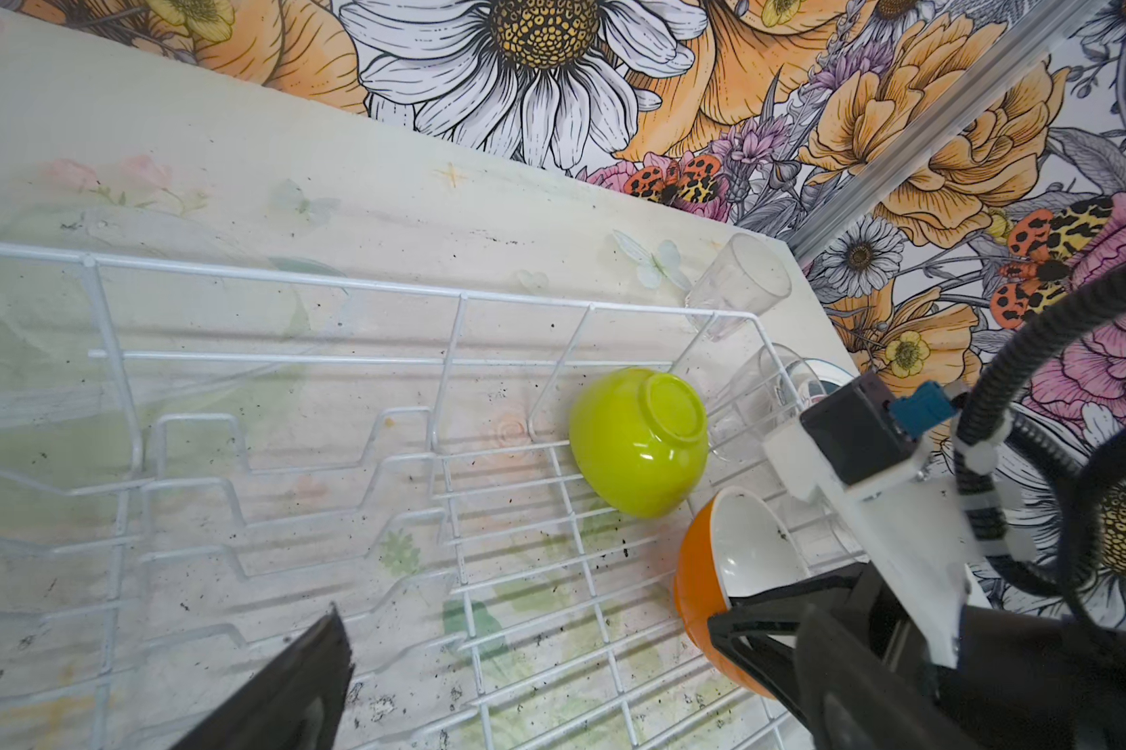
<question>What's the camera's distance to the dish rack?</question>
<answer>0.245 m</answer>
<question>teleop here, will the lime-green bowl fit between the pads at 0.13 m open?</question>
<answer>yes</answer>
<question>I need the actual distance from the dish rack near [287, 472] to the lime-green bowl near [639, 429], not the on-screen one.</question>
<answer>0.206 m</answer>
